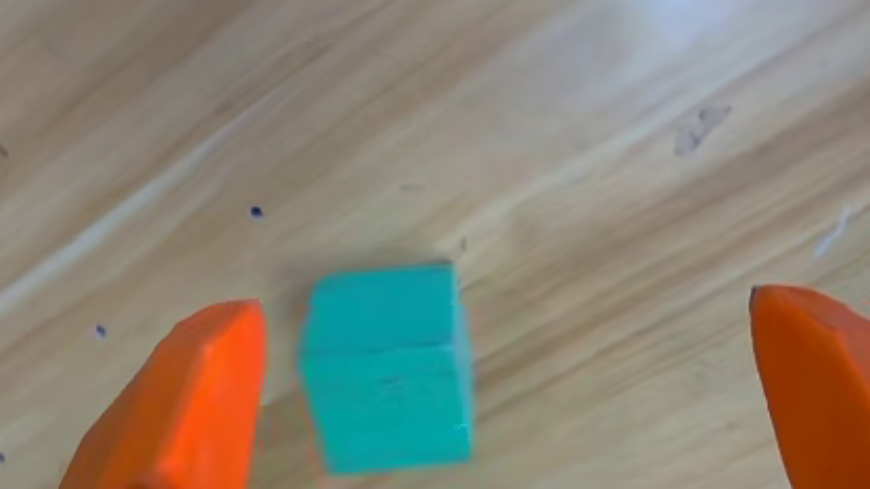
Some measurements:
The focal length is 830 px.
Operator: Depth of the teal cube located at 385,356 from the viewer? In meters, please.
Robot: 0.206 meters.
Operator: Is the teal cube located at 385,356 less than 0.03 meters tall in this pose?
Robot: Nope.
